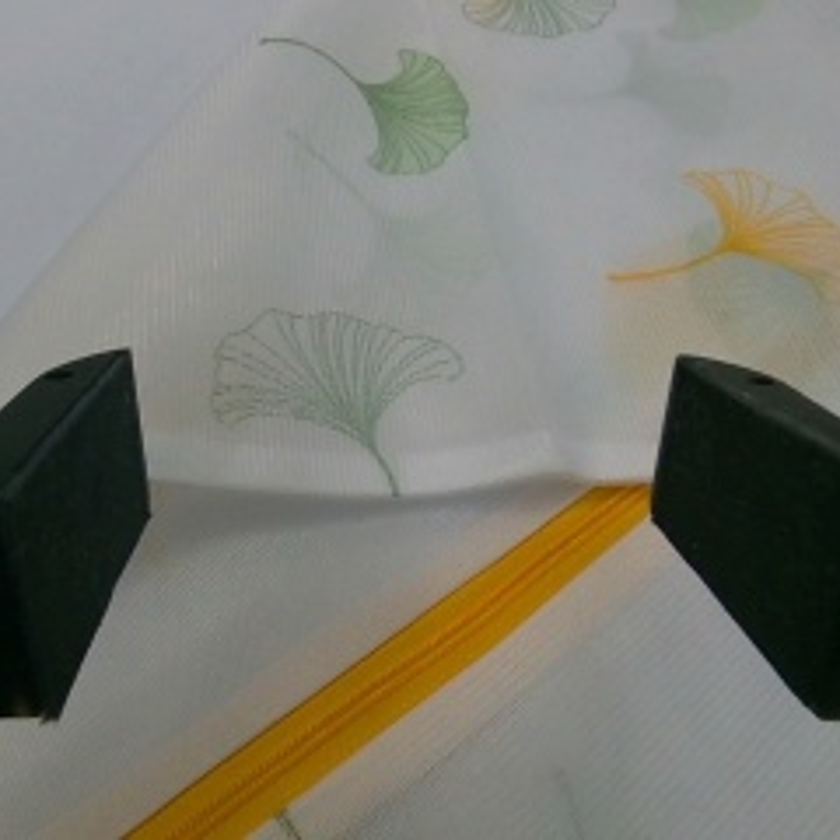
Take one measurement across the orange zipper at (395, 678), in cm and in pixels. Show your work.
True span ≈ 1.2 cm
Opposite edges: (374, 649), (416, 705)
Span in the image = √((416 − 374)² + (705 − 649)²) = 70 px
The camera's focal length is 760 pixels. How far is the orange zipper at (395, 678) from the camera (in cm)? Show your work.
Depth = focal length × true span / span in the image = 760 × 1.2 / 70 = 13.0 cm
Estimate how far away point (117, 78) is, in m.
0.247
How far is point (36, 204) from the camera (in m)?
0.213
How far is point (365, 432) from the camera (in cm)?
16.4
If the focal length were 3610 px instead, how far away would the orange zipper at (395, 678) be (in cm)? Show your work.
Depth = focal length × true span / span in the image = 3610 × 1.2 / 70 = 61.9 cm
